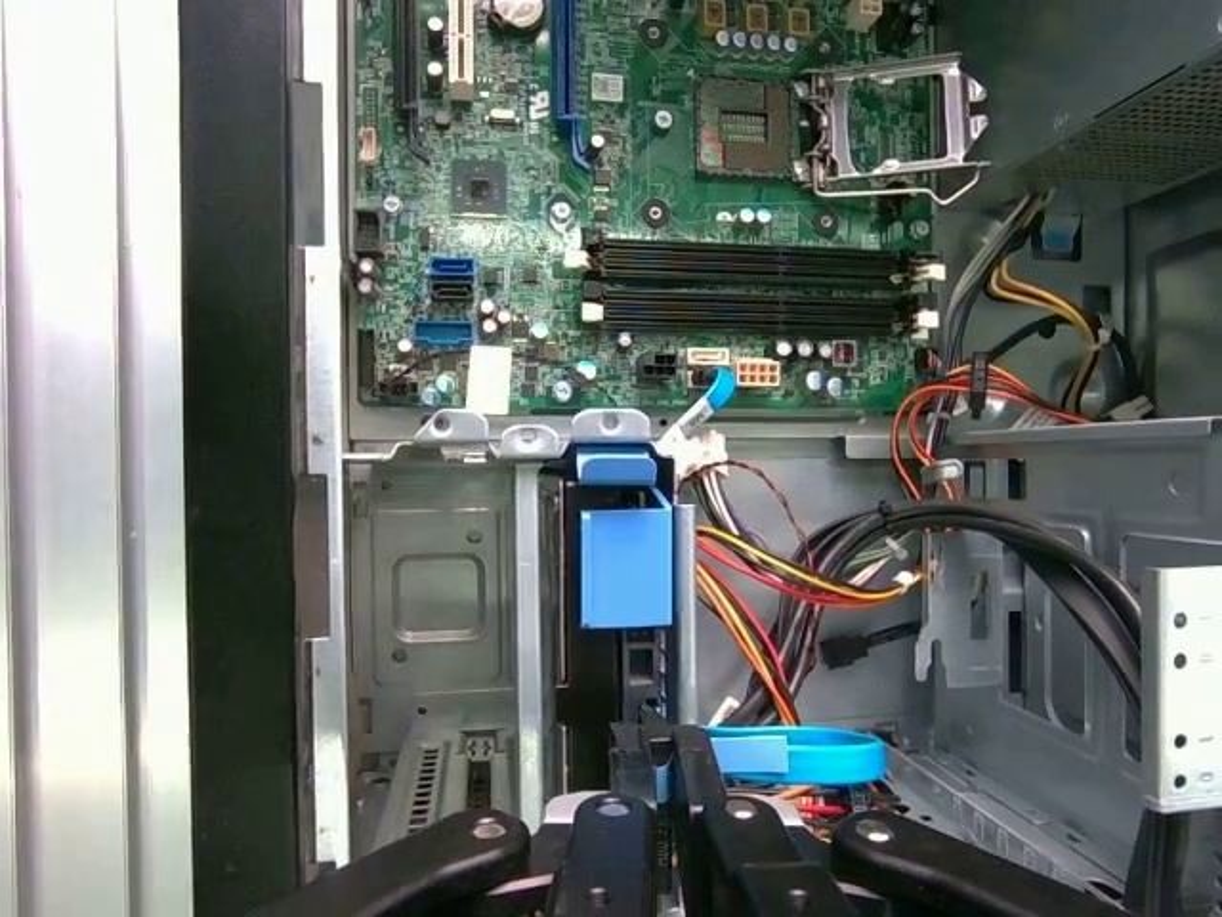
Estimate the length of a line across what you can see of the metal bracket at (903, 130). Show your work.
Actual size ≈ 6.4 cm
Edge pixels: (824, 132), (986, 128)
Size in pixels = √((986 − 824)² + (132 − 128)²) = 162 px
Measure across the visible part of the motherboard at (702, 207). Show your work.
Actual size ≈ 24.0 cm
Edge pixels: (356, 207), (928, 207)
Size in pixels = 928 − 356 = 572 px
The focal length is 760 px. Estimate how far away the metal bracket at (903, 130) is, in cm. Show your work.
Depth = focal length × actual size / size in pixels = 760 × 6.4 / 162 = 30.0 cm
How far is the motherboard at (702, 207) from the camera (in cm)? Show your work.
Depth = focal length × actual size / size in pixels = 760 × 24.0 / 572 = 31.9 cm
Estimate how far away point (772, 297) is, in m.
0.314
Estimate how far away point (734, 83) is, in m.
0.316
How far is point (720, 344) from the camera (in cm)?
31.5
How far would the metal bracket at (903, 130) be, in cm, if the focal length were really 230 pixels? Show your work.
Depth = focal length × actual size / size in pixels = 230 × 6.4 / 162 = 9.1 cm
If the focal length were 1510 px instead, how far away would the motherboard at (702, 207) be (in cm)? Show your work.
Depth = focal length × actual size / size in pixels = 1510 × 24.0 / 572 = 63.4 cm
